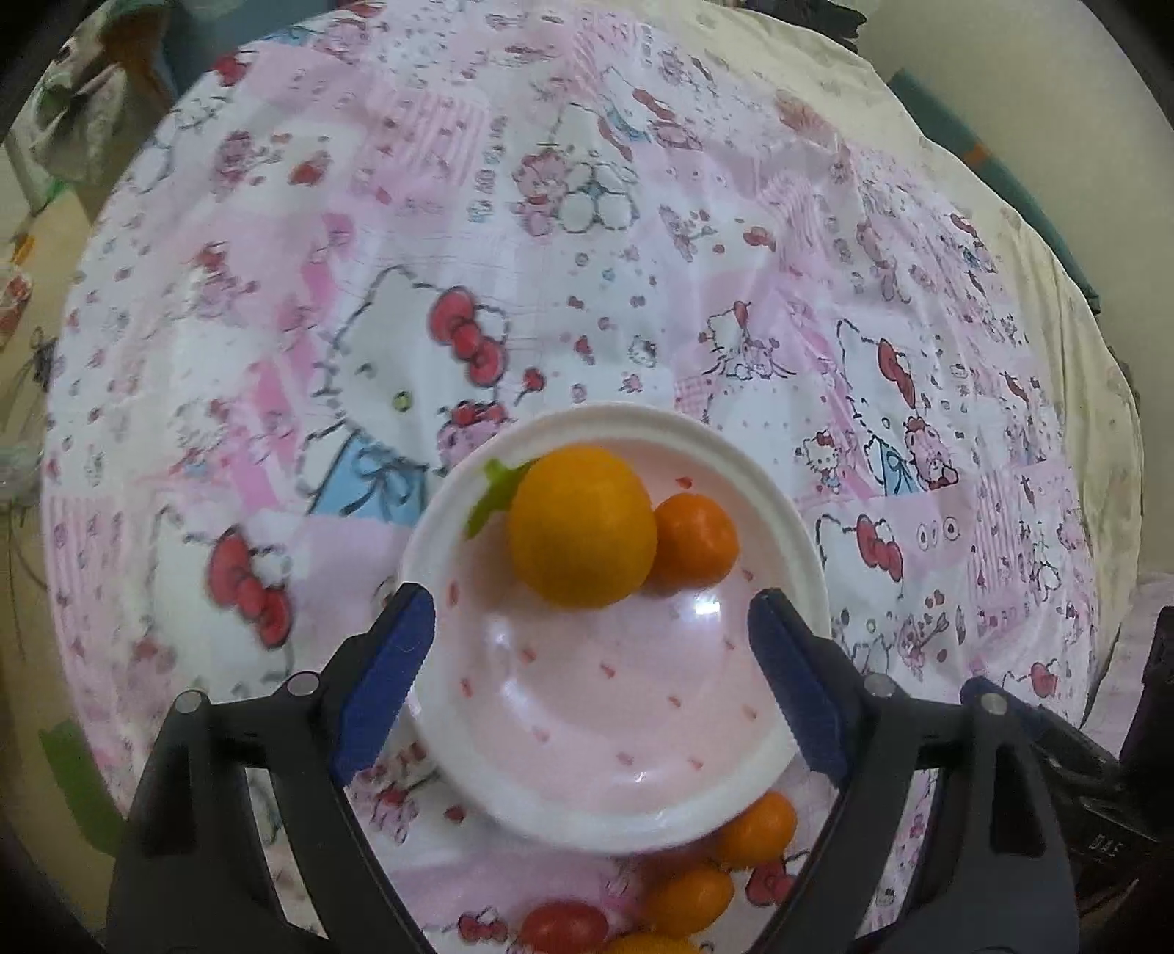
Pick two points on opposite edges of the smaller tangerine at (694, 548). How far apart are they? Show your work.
Actual span ≈ 4.3 cm
Edge pixels: (689, 590), (701, 494)
Span in the image = √((701 − 689)² + (590 − 494)²) = 97 px
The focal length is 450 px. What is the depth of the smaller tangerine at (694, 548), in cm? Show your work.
Distance = focal length × actual span / span in the image = 450 × 4.3 / 97 = 19.9 cm
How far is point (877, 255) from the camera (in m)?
0.32
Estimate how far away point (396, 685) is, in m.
0.08
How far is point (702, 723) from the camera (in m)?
0.19
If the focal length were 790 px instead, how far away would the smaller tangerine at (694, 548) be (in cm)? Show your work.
Distance = focal length × actual span / span in the image = 790 × 4.3 / 97 = 35.0 cm
